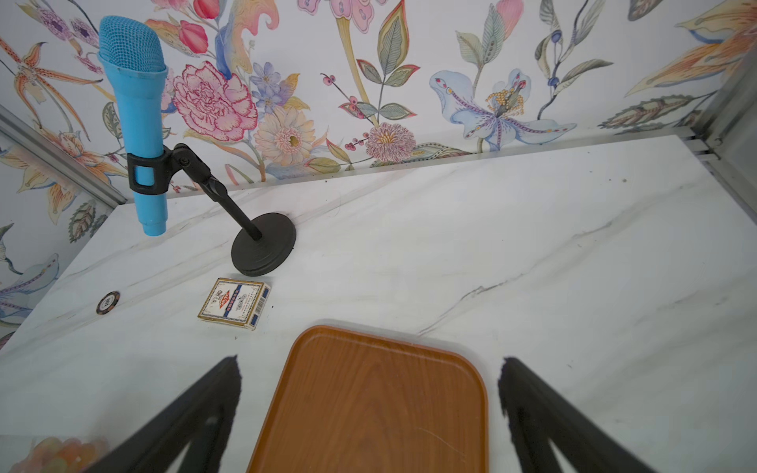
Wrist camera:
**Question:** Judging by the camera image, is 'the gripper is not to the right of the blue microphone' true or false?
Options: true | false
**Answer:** false

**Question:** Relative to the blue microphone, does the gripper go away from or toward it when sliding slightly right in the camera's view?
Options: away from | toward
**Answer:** away from

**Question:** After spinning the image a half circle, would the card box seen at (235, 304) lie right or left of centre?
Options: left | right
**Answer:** right

